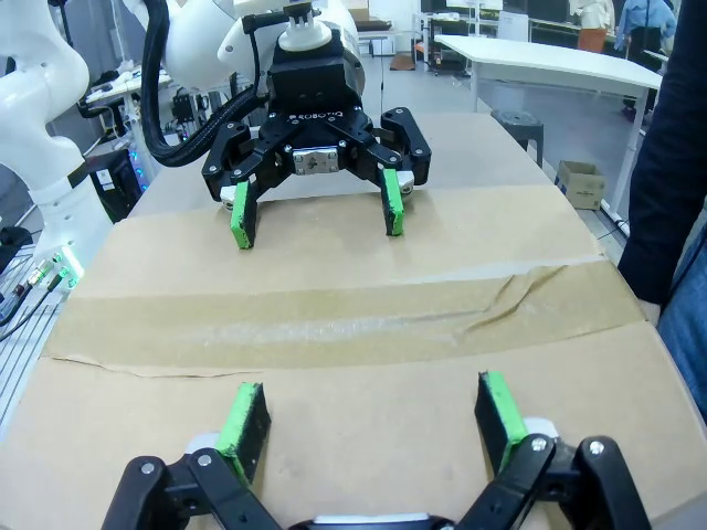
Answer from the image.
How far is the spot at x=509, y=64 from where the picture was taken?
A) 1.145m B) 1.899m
A
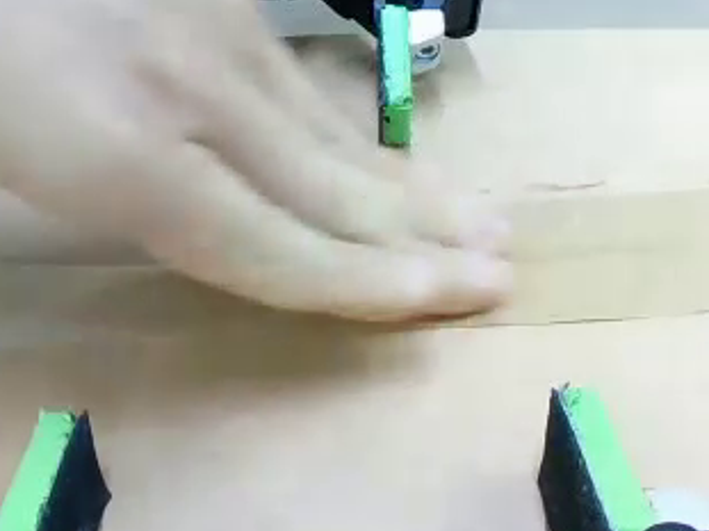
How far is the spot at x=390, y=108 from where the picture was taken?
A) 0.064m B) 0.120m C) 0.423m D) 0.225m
D
